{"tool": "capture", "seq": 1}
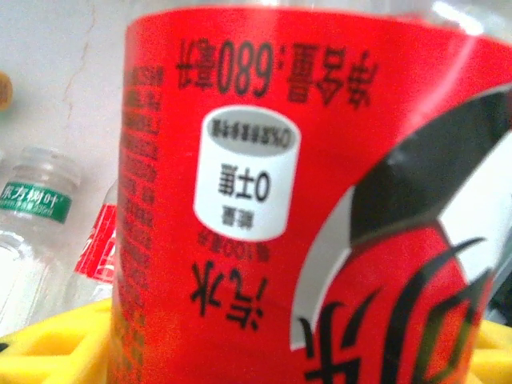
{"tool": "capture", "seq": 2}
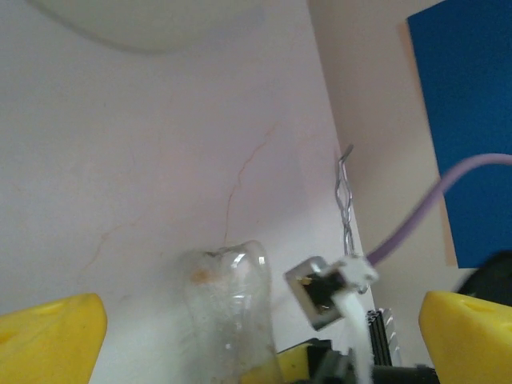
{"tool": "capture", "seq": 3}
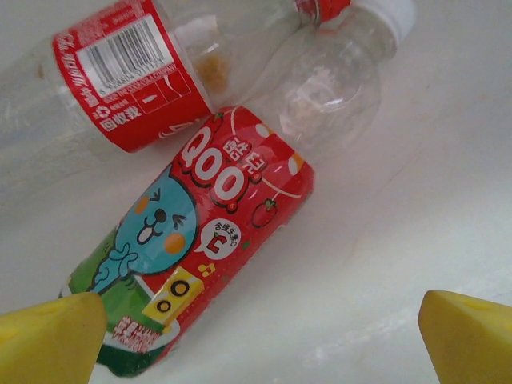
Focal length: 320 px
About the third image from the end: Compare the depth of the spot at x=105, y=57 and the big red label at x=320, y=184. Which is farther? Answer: The spot at x=105, y=57 sits farther back.
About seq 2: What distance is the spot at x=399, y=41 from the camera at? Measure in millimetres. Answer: That's 504 millimeters.
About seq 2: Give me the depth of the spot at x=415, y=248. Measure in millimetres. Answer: I'd say 544 millimeters.
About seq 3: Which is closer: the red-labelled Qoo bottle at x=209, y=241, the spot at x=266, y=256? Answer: The red-labelled Qoo bottle at x=209, y=241, I think.
